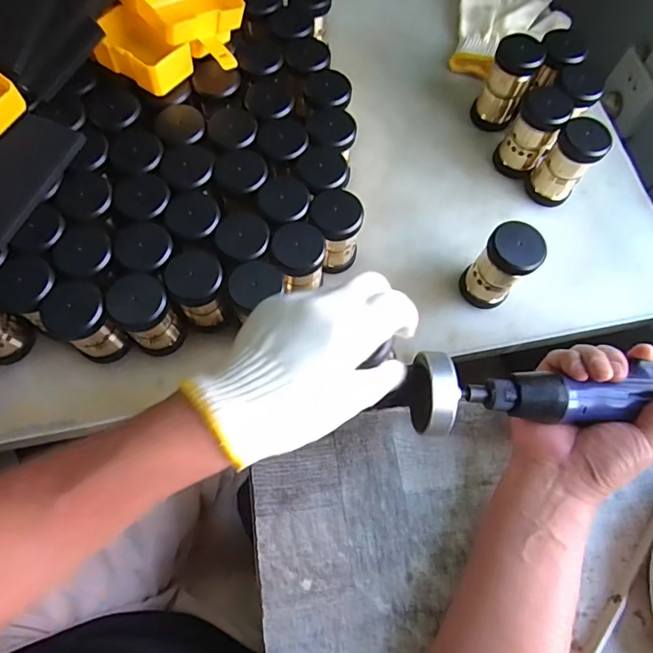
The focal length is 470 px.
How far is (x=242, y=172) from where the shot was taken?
15.93 inches

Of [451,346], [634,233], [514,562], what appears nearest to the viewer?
[514,562]

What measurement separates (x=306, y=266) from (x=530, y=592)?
0.279m

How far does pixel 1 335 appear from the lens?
1.242 feet

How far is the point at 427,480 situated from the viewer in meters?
0.389

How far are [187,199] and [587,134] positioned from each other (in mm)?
361

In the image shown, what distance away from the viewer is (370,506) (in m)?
0.381

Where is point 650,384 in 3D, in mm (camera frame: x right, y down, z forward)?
(238, 43, 345)

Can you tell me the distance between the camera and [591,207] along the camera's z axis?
1.641 ft

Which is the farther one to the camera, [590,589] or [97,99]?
[97,99]

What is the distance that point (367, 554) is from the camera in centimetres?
36.9

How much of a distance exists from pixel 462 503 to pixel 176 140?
0.394m

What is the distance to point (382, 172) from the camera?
0.492 meters

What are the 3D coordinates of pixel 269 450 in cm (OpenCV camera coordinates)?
(-3.5, 7.6, 28.7)

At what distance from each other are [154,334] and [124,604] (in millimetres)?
265

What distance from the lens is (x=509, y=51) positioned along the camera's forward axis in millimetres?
457

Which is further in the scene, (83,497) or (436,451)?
(436,451)

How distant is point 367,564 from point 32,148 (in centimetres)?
43.9

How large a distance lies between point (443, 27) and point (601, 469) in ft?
1.707

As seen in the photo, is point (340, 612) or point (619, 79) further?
point (619, 79)

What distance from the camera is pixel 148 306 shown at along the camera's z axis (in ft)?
1.158

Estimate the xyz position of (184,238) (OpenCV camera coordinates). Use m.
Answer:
(-0.115, -0.071, 0.380)

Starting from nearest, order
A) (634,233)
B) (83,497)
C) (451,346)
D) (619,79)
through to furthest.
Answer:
(83,497) → (451,346) → (634,233) → (619,79)
